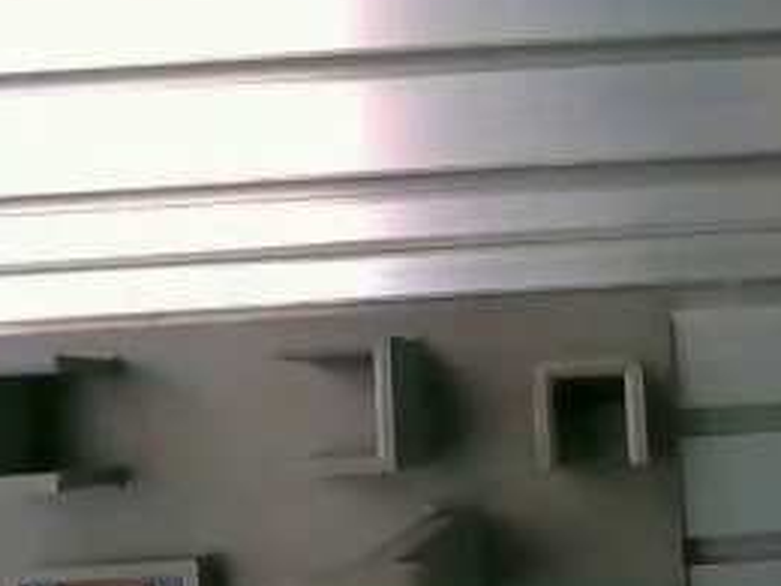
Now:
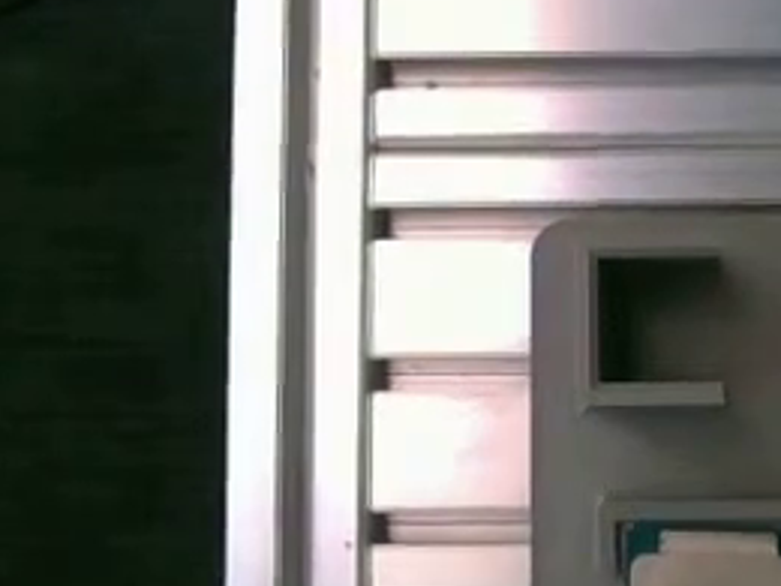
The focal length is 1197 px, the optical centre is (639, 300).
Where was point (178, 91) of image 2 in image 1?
out of view
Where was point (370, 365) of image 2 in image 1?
out of view
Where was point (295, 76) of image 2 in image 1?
out of view
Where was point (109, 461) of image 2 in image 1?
out of view
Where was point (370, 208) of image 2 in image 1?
out of view
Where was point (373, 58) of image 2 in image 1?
out of view
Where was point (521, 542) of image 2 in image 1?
out of view
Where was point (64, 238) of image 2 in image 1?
out of view
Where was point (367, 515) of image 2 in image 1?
out of view
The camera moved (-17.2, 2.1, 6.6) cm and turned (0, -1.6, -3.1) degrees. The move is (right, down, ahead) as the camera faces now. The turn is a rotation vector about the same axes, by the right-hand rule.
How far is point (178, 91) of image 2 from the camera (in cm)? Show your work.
Same point in image 1: out of view, so can't triangulate
Estimated depth ~ 117.6 cm
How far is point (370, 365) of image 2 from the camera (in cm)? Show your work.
Same point in image 1: out of view, so can't triangulate
Estimated depth ~ 31.5 cm
